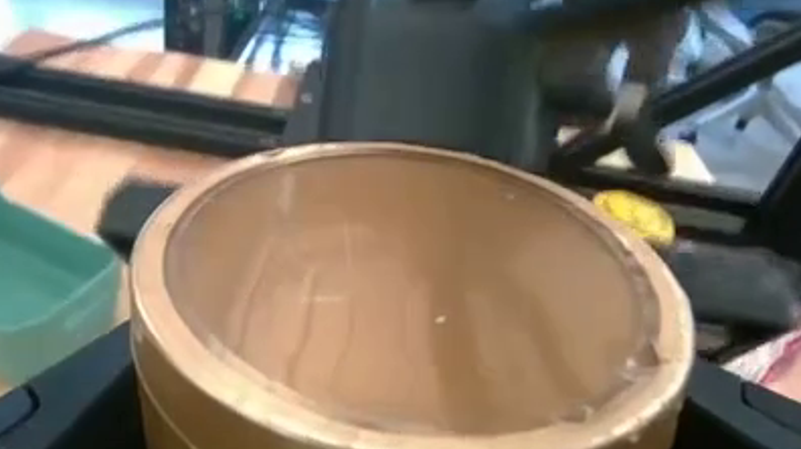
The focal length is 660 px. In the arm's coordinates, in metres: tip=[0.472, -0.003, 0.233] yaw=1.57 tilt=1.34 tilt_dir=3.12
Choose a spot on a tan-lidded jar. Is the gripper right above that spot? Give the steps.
Tan-lidded jar: at (413, 332)
Where the gripper would land: (368, 332)
Offset right in the picture ~ 0.004 m
Offset up in the picture ~ -0.010 m
Picture right, in the arm's axes = (cos(yaw), sin(yaw)) = (cos(1.57), sin(1.57)) = (0.001, 1.000)
Picture up, in the arm's axes = (-sin(yaw), cos(yaw)) = (-1.000, 0.001)
Move = offset right * picture right + offset up * picture up = 0.004 * (0.001, 1.000) + (-0.010) * (-1.000, 0.001) = (0.010, 0.004) m
Target = tip + move = (0.472, -0.003) + (0.010, 0.004) = (0.482, 0.001) m
Distance to move = sqrt(0.010**2 + 0.004**2) = 0.011 m
Lined up (within 0.02 m)? 0.011 < 0.02, so yes
